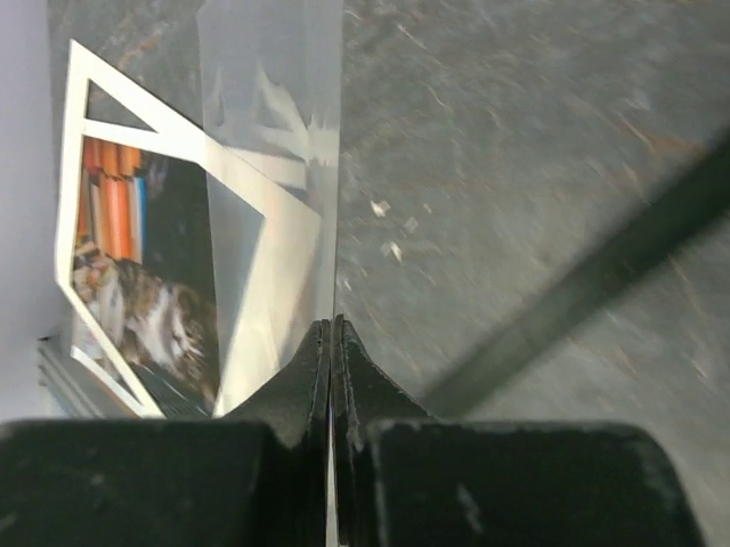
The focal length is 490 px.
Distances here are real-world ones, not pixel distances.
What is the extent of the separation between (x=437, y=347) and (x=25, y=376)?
0.720 m

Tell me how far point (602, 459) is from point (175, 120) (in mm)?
414

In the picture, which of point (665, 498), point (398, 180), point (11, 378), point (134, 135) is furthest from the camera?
point (11, 378)

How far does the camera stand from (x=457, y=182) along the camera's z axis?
9.42 inches

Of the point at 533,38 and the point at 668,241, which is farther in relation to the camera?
the point at 533,38

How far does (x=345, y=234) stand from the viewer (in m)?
0.290

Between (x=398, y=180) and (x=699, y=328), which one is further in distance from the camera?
(x=398, y=180)

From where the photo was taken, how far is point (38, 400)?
737 millimetres

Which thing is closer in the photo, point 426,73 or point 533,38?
point 533,38

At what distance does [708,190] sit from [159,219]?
15.39 inches

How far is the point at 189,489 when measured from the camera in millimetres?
30

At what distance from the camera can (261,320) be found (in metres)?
0.351

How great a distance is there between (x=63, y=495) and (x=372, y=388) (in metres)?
0.066

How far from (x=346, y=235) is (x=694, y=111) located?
17.3 cm

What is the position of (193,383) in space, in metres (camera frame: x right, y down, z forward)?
(-0.152, 0.098, 0.428)

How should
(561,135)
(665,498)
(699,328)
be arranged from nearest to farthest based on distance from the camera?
(665,498) → (699,328) → (561,135)

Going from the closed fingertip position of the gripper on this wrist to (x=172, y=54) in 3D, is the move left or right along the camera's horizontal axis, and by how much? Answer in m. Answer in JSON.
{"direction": "left", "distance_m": 0.141}

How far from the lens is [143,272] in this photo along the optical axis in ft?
1.509

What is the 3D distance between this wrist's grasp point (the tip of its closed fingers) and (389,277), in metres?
0.128

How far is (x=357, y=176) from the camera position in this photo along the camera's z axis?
0.912 feet

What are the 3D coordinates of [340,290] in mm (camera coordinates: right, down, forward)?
(-15, 10, 299)

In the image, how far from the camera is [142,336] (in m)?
0.482

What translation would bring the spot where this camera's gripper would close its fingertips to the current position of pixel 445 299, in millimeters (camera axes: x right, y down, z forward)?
(51, -4, 104)

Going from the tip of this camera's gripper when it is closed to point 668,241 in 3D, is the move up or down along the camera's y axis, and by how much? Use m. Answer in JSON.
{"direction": "up", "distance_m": 0.029}

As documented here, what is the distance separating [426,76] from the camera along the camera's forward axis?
0.794ft

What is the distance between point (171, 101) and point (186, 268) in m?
0.136

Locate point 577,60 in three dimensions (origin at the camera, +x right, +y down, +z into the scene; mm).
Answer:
(84, -84, 199)
